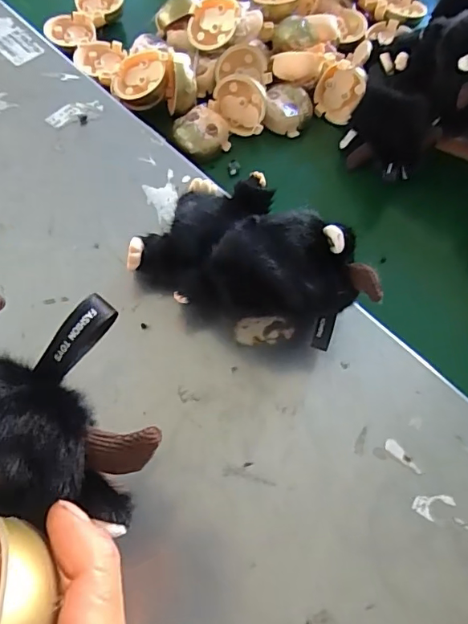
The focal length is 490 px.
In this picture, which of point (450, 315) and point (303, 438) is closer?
point (303, 438)

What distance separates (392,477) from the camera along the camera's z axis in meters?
0.289

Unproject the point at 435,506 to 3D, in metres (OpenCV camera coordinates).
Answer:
(0.111, 0.108, 0.283)

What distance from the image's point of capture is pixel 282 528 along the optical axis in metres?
0.271

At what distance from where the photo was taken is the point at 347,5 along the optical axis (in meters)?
0.500

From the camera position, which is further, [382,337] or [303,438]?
[382,337]

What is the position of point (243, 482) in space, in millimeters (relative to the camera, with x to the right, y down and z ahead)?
(5, 96, 280)

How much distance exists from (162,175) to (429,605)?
318mm

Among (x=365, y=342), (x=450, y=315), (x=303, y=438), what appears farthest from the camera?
(x=450, y=315)

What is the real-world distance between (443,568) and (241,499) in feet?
0.364

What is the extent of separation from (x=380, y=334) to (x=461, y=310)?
0.125 metres

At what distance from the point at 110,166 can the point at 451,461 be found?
1.002 ft

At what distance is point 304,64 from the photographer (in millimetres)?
419

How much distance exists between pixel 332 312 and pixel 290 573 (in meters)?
0.144

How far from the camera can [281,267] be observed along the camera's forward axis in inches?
10.84

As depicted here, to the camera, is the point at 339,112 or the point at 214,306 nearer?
the point at 214,306

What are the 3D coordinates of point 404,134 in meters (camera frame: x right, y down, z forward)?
(0.133, -0.140, 0.394)

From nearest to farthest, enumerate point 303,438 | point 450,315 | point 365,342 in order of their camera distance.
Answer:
point 303,438 < point 365,342 < point 450,315

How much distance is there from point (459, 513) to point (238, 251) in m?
0.190

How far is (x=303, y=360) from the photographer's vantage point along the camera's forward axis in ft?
1.036

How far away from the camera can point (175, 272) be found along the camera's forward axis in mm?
308

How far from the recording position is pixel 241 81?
40.2 centimetres

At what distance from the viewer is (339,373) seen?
1.030 feet
